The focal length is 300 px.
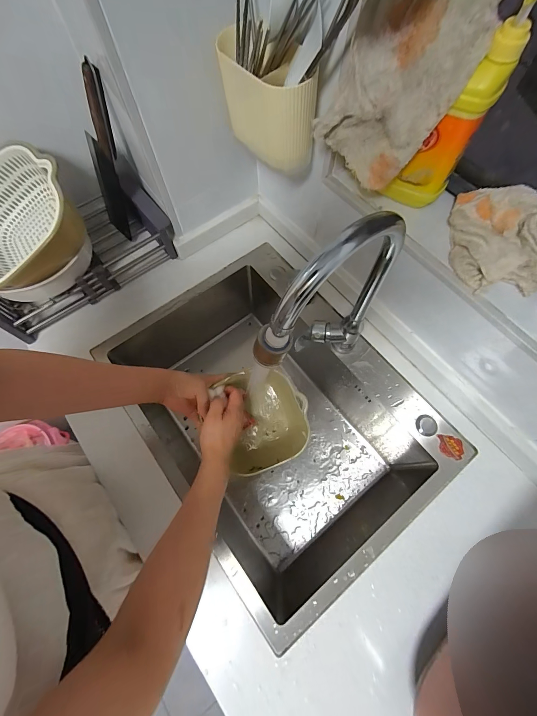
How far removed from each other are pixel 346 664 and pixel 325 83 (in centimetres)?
80.2

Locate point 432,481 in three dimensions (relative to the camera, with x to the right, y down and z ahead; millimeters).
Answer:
(277, 208, 508)

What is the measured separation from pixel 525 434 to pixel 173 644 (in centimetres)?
56.1

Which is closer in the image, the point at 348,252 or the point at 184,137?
the point at 348,252

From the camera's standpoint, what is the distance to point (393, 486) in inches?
25.46

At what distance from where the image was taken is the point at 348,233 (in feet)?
0.857

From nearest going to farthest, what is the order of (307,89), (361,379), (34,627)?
1. (34,627)
2. (307,89)
3. (361,379)

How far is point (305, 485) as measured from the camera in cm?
68.2

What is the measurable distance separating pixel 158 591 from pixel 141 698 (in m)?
0.075

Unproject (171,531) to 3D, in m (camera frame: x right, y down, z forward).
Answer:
(-0.114, 0.204, 0.353)

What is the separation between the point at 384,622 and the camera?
43.6 centimetres

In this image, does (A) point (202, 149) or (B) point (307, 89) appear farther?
(A) point (202, 149)

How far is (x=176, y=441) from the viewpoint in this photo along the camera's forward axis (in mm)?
726

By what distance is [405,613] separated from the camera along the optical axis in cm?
44.0

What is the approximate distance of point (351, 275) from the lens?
61.8 cm

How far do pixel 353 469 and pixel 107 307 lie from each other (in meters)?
0.659

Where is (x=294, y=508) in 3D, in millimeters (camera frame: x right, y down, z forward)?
(57, 333, 664)

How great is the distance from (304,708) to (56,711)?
357 mm

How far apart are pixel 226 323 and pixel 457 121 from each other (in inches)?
23.58

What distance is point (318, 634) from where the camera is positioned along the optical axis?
43.1 centimetres

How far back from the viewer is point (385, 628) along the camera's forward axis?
1.420 ft

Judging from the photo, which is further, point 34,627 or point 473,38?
point 473,38

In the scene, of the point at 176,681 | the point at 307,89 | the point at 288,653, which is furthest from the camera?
the point at 176,681
